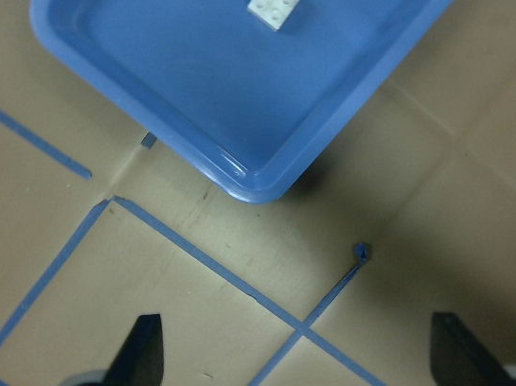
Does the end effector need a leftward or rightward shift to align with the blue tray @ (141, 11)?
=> Left.
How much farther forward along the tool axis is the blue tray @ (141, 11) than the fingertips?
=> 26.6 centimetres.
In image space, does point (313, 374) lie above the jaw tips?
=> No.
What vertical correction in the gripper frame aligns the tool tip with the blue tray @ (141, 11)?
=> 16.6 centimetres up.
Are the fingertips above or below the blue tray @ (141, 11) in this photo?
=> Below.
